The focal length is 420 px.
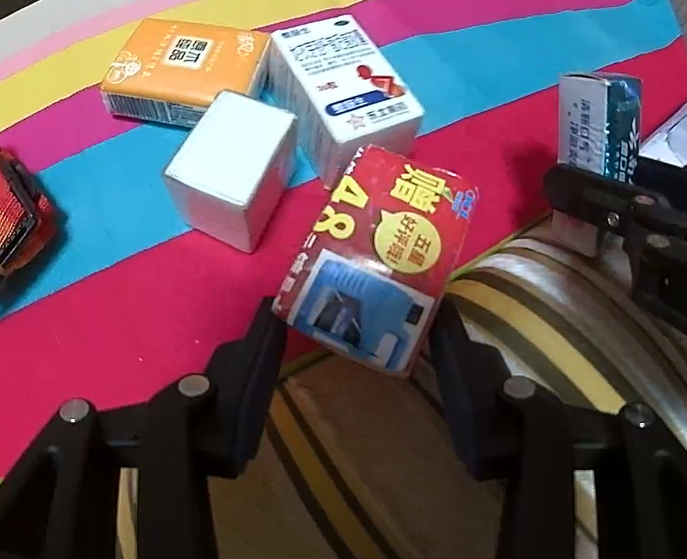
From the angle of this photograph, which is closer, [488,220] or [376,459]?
[376,459]

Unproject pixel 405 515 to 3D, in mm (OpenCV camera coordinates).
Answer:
(16, 65, 100)

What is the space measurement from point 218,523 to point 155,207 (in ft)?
0.42

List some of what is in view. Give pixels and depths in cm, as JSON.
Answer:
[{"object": "white medicine box", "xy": [345, 101], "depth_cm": 15.1}, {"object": "teal box", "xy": [596, 120], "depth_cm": 12.1}, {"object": "red box", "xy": [380, 253], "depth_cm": 11.0}, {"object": "white cube box", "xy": [234, 173], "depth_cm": 13.6}, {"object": "orange box", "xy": [182, 71], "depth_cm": 15.9}]

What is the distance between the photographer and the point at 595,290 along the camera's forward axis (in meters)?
0.14

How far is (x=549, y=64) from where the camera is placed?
9.25 inches

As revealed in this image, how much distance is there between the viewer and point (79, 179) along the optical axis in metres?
0.17

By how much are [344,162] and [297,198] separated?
0.03 metres

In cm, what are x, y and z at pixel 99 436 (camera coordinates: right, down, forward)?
(-4.9, 3.4, 7.2)

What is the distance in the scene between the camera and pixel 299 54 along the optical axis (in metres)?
0.16

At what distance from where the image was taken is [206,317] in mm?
160

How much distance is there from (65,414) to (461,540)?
9.9cm

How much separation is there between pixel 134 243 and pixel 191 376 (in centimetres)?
10.3

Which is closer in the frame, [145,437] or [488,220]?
[145,437]

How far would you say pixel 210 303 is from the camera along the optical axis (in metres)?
0.16

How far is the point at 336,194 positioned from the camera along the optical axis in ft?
0.38

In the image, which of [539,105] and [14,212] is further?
[539,105]

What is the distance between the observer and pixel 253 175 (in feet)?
0.45
